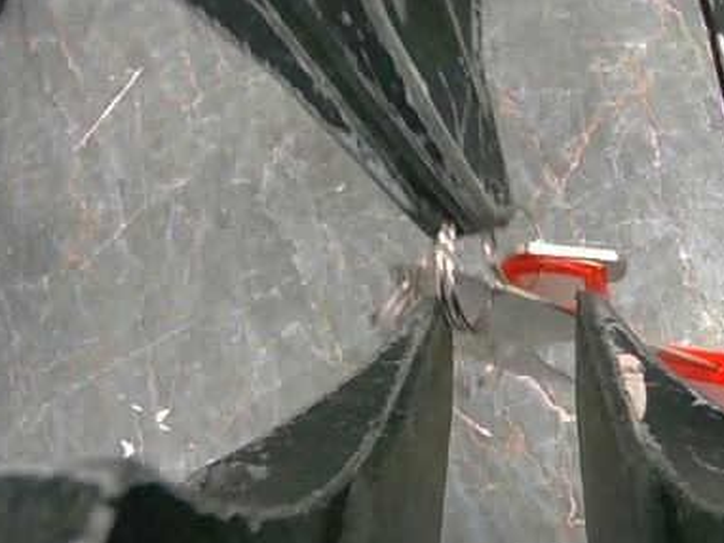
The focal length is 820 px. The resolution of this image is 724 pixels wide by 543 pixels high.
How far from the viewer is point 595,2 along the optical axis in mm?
467

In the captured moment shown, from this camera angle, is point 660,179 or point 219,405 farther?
point 219,405

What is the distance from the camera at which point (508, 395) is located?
1.349 feet

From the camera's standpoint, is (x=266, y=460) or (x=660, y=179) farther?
(x=660, y=179)

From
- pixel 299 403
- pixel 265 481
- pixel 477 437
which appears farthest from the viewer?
pixel 299 403

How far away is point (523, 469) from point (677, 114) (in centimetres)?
20.6

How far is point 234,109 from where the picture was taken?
0.541m

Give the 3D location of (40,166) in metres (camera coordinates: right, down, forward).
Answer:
(-0.206, -0.071, 0.584)

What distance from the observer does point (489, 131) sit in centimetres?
13.3

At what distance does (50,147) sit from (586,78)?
14.09 inches

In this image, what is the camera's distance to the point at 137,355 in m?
0.503

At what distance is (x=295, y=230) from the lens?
49.2cm

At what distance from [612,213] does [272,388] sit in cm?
20.5

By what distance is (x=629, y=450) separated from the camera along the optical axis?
81mm

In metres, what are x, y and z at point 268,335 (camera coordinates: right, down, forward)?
(-0.048, 0.034, 0.475)

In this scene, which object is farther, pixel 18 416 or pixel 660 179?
pixel 18 416

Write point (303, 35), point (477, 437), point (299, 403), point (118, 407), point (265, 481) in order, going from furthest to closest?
1. point (118, 407)
2. point (299, 403)
3. point (477, 437)
4. point (303, 35)
5. point (265, 481)

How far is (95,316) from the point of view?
0.524 metres

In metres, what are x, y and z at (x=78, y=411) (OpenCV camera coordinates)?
(-0.154, 0.077, 0.505)

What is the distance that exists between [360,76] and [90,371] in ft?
1.419

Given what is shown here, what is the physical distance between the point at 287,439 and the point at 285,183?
423 millimetres

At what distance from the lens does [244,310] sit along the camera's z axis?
48.7 cm
